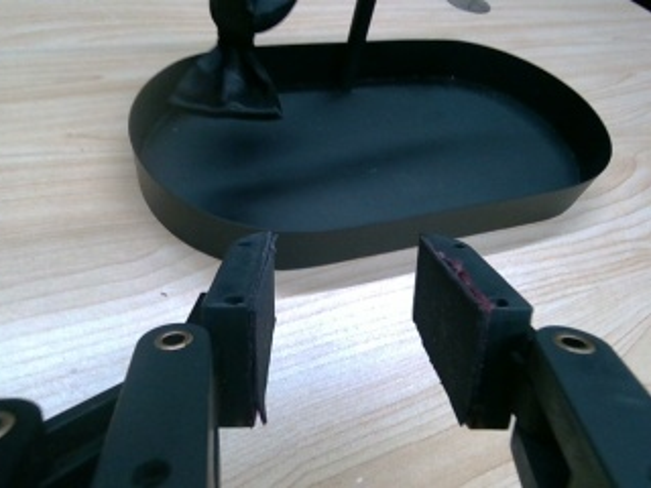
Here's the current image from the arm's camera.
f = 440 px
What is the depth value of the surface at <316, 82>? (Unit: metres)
About 0.312m from the camera.

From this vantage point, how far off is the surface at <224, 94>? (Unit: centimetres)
I'd say 19.0cm.

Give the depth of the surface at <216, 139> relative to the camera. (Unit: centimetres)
It's roughly 26.1cm from the lens.

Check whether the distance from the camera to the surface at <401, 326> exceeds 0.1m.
yes

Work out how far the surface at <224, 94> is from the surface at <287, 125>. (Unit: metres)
My estimate is 0.095m.

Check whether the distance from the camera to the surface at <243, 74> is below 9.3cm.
no

